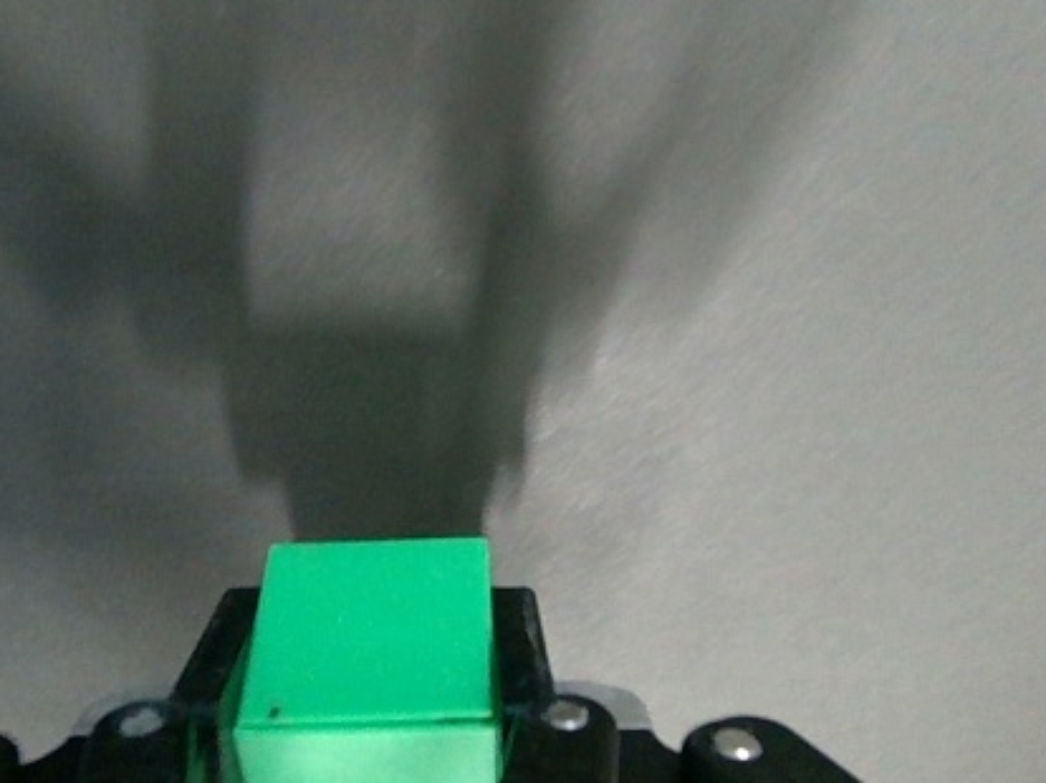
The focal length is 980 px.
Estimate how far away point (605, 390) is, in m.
0.165
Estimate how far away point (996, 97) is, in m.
0.134
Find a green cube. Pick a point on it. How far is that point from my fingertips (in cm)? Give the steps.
Where the fingertips would meet: pixel (381, 686), depth ≈ 16.4 cm
Green cube: pixel (370, 741), depth ≈ 12.4 cm
Ahead = object depth − fingertip depth = 12.4 − 16.4 = -4.0 cm
Right of the fingertips ≈ 0.1 cm
Down from the fingertips ≈ -0.8 cm
Total distance = √(ahead² + right² + down²) = √((-4.0)² + 0.1² + (-0.8)²) = 4.1 cm
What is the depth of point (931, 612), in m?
0.184
